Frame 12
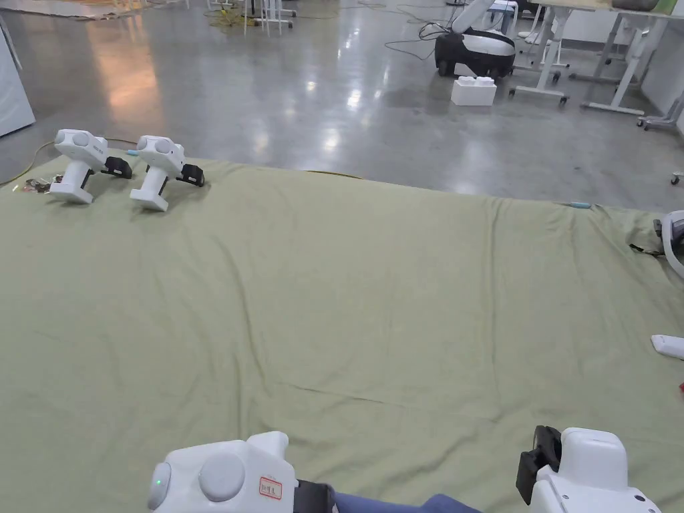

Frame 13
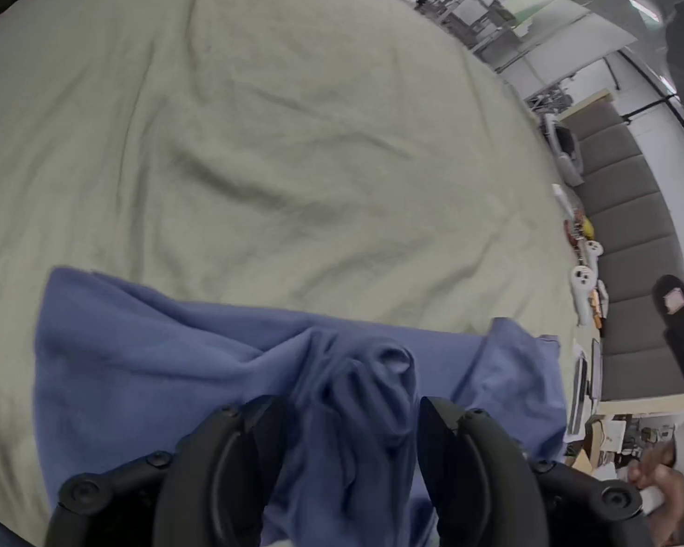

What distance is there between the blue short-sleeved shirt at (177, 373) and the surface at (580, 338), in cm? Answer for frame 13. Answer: Measured point to point, the blue short-sleeved shirt at (177, 373) and the surface at (580, 338) are 69.6 cm apart.
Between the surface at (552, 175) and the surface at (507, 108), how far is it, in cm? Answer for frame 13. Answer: Straight-line distance, the surface at (507, 108) to the surface at (552, 175): 23.2 cm.
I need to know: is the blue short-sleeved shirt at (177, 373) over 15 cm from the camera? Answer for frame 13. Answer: no
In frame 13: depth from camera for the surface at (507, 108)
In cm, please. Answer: Relative to the camera, the surface at (507, 108) sits at a depth of 53.6 cm.
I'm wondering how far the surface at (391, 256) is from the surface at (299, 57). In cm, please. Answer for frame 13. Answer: The straight-line distance between the surface at (299, 57) and the surface at (391, 256) is 22.0 cm.
